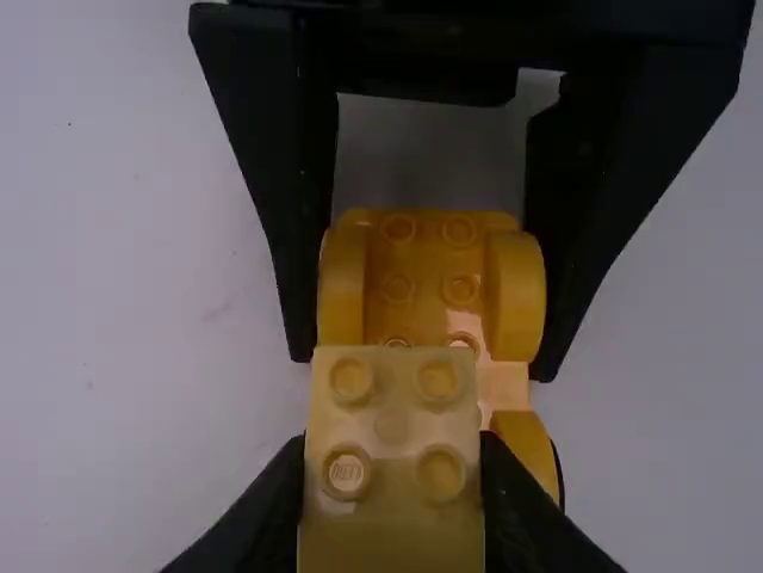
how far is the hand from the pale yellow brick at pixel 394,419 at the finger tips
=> 0.5 inches
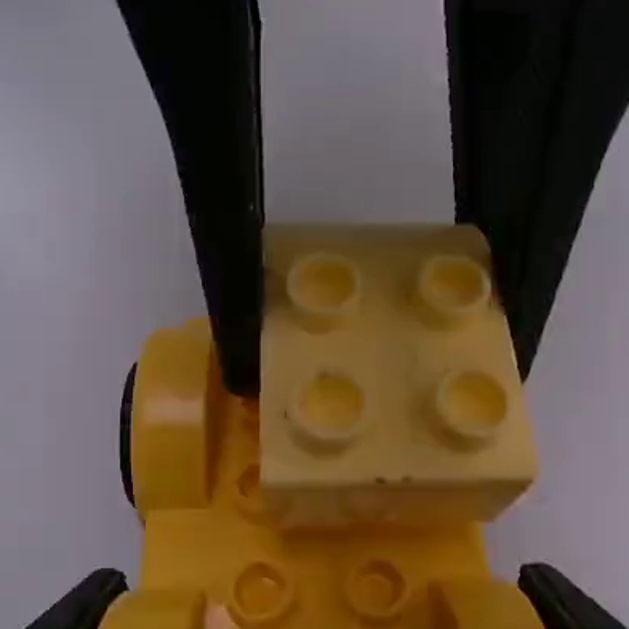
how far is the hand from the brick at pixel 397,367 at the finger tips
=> 1.6 inches
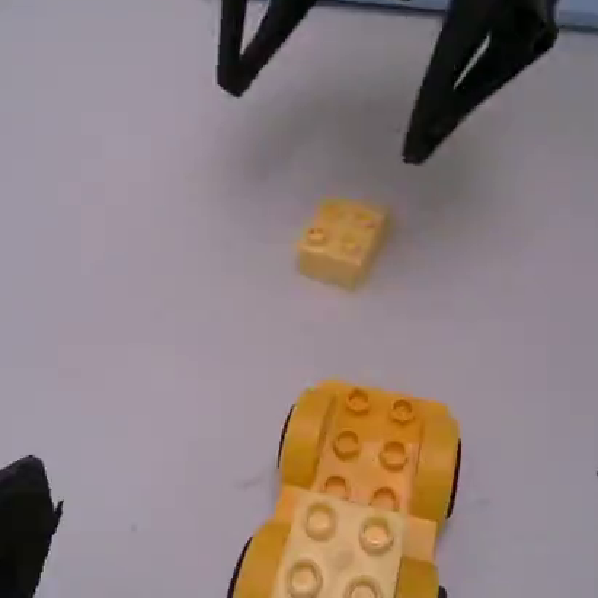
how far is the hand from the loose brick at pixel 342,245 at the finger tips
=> 6.7 inches
